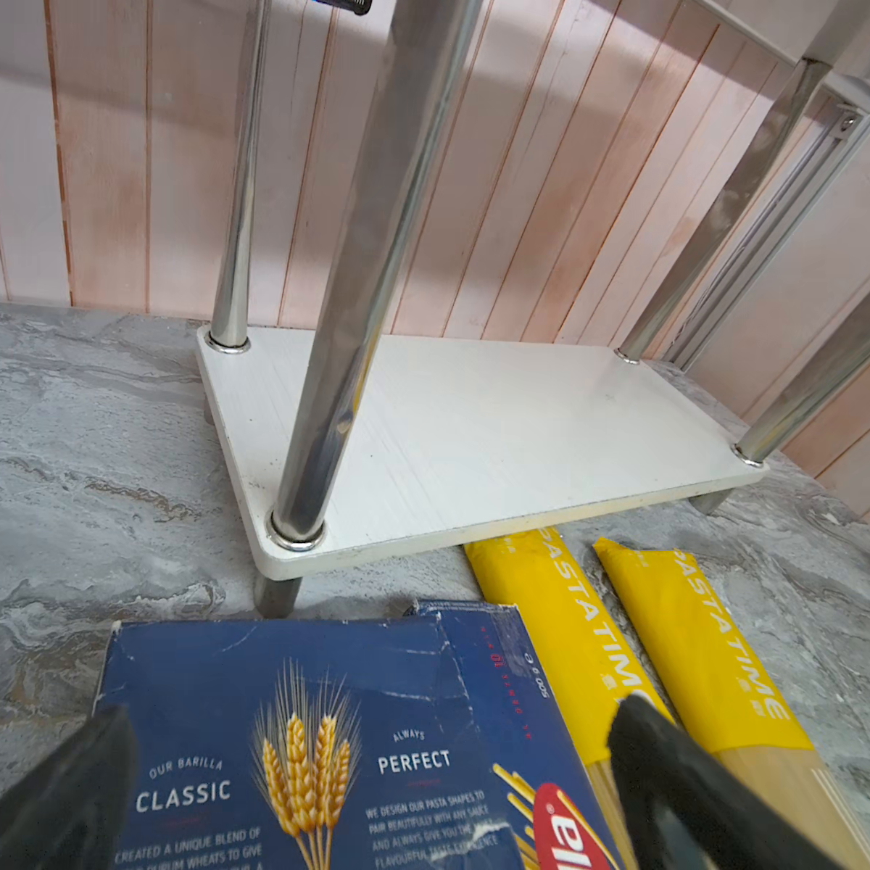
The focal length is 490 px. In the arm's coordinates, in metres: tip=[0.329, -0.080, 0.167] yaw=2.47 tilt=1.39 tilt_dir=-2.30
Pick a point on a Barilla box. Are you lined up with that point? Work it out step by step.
Barilla box: at (315, 759)
Where the gripper would land if lowered vertically: (300, 855)
Error right in the image ≈ 0.002 m
Error up in the image ≈ 0.025 m
Image right, in the arm's axes = (cos(yaw), sin(yaw)) = (cos(2.47), sin(2.47)) = (-0.783, 0.622)
Image up, in the arm's axes = (-sin(yaw), cos(yaw)) = (-0.622, -0.783)
Move = error right × image right + error up × image up = 0.002 × (-0.783, 0.622) + 0.025 × (-0.622, -0.783) = (-0.017, -0.018) m
Target = tip + move = (0.329, -0.080) + (-0.017, -0.018) = (0.312, -0.098) m
Length of the move = √((-0.017)² + (-0.018)²) = 0.025 m
Lined up (within 0.02 m)? 0.025 ≥ 0.02, so no
